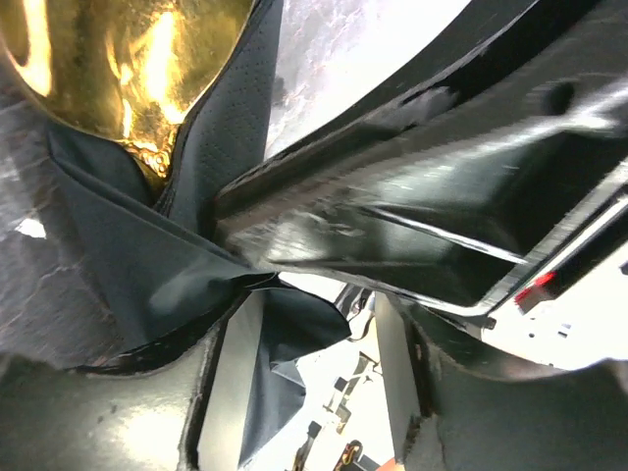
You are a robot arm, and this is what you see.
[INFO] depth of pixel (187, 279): 9.5 centimeters
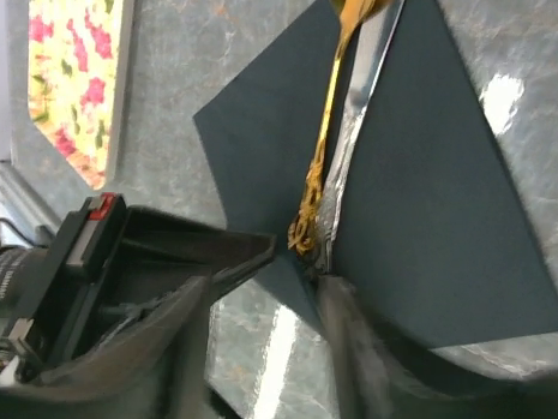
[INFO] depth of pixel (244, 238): 26.0 centimeters
